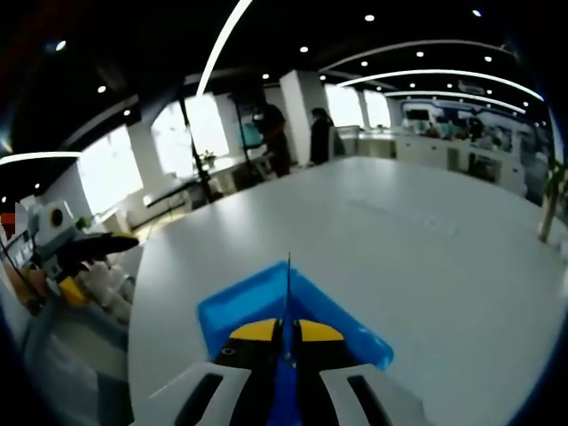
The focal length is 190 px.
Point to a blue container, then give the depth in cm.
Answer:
[258, 307], 22.2 cm

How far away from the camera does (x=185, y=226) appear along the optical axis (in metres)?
0.567

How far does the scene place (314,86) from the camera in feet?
9.474

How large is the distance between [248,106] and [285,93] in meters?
2.345

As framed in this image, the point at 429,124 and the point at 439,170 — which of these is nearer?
the point at 439,170

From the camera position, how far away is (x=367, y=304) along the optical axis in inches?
8.02

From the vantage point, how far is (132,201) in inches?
113.96

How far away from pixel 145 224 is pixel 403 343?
4.322 metres

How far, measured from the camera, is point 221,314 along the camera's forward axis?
7.77 inches

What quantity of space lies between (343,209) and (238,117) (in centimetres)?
157.2

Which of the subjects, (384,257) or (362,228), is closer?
(384,257)

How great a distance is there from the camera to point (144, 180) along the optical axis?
291.8cm

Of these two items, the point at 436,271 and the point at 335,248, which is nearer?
the point at 436,271

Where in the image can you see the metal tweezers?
(287, 288)

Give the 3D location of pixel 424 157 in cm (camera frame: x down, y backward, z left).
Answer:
(-84.7, -169.4, -166.8)

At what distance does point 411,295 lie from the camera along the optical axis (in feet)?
0.632

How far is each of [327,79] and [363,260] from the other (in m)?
4.934

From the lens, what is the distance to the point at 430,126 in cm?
293.9

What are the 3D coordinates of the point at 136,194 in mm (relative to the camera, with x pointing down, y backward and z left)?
(-676, -2905, 3063)
